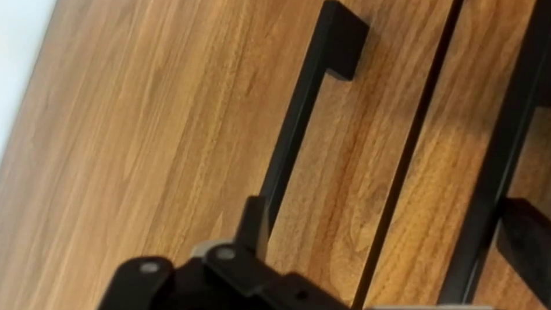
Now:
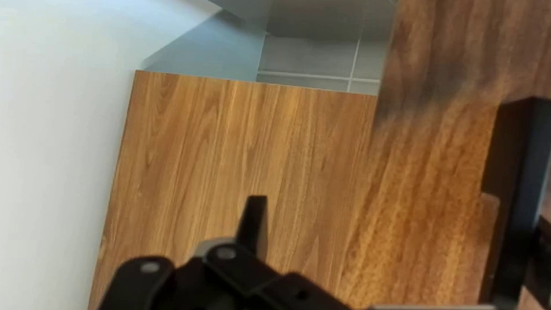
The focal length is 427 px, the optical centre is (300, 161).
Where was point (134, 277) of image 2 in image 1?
on the gripper
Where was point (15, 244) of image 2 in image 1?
out of view
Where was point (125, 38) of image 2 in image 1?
out of view
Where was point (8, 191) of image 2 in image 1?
out of view
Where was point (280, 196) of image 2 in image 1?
[181, 143]
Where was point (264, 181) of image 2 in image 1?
[165, 120]
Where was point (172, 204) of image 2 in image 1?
[58, 158]
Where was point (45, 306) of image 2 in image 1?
out of view
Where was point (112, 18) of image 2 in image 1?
out of view
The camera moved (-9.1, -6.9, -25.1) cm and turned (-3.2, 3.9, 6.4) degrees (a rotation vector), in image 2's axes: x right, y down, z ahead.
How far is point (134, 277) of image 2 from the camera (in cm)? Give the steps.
In image 1: it moves with the camera, so can't triangulate
Depth by eye: about 10.3 cm
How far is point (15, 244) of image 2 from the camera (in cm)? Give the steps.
In image 1: out of view, so can't triangulate
Depth by eye: about 71.6 cm
